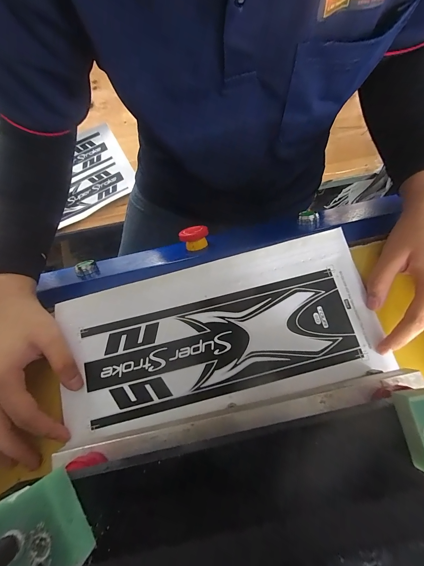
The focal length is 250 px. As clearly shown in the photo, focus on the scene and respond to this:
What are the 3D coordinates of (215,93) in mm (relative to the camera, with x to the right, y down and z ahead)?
(4, -188, 246)

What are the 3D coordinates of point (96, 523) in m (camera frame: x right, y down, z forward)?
(-0.067, 0.138, 0.147)

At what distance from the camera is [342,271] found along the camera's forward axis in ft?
0.85

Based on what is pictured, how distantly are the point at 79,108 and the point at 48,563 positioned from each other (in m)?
0.38

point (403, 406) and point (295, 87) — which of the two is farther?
point (295, 87)

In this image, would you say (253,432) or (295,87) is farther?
(295,87)

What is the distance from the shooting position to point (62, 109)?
0.27m

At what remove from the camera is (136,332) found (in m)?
0.26

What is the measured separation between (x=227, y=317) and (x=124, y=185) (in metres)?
0.52

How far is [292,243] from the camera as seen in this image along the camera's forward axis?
266 millimetres

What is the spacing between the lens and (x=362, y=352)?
0.785 feet

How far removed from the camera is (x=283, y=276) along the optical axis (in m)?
0.26

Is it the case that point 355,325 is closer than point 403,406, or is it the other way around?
point 403,406

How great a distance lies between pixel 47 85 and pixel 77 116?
46 mm

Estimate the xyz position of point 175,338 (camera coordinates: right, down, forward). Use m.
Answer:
(-0.037, 0.057, 0.256)

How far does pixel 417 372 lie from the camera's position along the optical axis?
19.9 centimetres

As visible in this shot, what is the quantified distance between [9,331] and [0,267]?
2.88 inches

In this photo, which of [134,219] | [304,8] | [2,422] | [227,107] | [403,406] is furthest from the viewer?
[134,219]

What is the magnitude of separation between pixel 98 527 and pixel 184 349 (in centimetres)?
13.5

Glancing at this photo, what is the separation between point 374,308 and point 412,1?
0.25 m

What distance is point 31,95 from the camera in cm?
24.3

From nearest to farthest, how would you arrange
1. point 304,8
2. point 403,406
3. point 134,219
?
point 403,406 < point 304,8 < point 134,219

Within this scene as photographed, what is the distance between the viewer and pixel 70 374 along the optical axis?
24.1 cm
